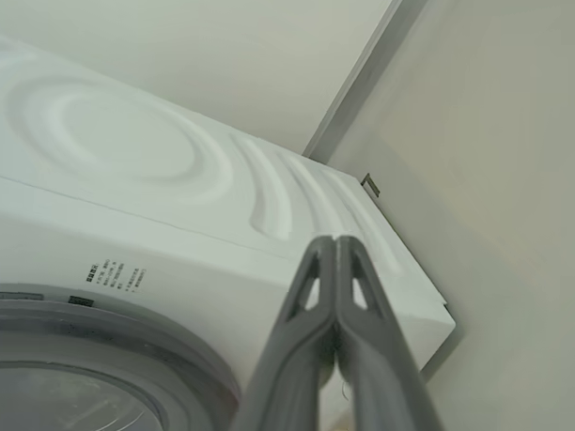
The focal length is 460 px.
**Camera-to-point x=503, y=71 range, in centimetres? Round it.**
It's about 72 cm away.

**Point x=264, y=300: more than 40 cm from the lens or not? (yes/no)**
Yes.

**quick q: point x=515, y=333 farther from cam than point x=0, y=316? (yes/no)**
Yes.

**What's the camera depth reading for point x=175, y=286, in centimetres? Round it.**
I'd estimate 47 cm.

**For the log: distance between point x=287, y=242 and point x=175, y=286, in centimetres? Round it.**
Around 17 cm, point to point.

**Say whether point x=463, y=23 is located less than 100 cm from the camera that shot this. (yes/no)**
Yes.

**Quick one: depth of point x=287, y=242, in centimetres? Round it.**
Looks like 59 cm.

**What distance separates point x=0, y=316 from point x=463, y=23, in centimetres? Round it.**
It comes to 85 cm.

